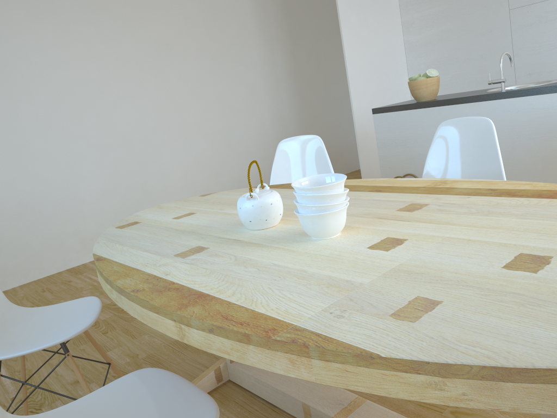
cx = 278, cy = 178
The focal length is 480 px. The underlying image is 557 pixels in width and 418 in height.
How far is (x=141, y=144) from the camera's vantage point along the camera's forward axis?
462cm

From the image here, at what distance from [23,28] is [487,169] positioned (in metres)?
3.73

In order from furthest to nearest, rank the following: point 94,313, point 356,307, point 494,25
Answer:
1. point 494,25
2. point 94,313
3. point 356,307

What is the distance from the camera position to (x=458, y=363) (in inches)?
25.5

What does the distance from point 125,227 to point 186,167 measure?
307cm

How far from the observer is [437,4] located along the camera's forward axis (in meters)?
4.71

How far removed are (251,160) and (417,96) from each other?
264cm

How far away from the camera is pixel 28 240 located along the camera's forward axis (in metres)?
3.99

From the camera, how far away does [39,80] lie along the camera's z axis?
13.2 ft

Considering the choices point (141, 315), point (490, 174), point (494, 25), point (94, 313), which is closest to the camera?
point (141, 315)

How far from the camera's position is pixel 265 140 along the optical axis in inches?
221

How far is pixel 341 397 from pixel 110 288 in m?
0.87

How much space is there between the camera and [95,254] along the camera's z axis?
1.56 meters

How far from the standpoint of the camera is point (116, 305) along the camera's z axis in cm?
313

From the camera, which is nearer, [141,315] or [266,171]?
[141,315]

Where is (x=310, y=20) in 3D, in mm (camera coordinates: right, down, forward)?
(408, -1995, 6074)

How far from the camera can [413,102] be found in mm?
3217

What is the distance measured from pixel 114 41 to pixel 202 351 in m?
3.19

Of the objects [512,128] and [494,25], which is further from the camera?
[494,25]

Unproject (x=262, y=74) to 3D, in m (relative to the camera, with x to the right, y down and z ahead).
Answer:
(-0.18, -1.20, 5.58)

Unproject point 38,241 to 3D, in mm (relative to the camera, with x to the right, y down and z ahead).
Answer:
(-2009, 531, 4036)

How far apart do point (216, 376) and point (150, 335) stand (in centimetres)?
76

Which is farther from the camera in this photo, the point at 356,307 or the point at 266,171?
the point at 266,171
